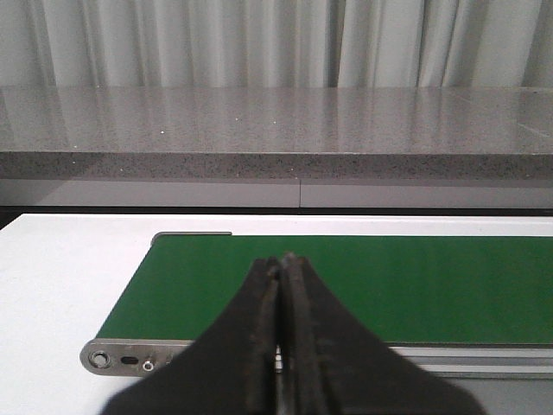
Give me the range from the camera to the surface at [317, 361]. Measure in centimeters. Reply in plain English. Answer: Relative to the camera, the surface at [317, 361] sits at a depth of 6.9 cm.
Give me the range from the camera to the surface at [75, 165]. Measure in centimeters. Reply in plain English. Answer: Relative to the camera, the surface at [75, 165] sits at a depth of 61.7 cm.
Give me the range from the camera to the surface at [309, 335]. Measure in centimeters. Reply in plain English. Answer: Relative to the camera, the surface at [309, 335] sits at a depth of 7.7 cm.
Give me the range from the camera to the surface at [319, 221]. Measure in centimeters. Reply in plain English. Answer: Relative to the camera, the surface at [319, 221] sits at a depth of 60.6 cm.
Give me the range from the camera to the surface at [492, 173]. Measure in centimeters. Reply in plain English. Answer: Relative to the camera, the surface at [492, 173] sits at a depth of 58.8 cm.
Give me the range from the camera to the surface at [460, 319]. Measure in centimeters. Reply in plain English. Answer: Relative to the camera, the surface at [460, 319] sits at a depth of 30.5 cm.
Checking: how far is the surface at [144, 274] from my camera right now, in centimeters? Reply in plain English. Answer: The distance between the lens and the surface at [144, 274] is 36.5 cm.
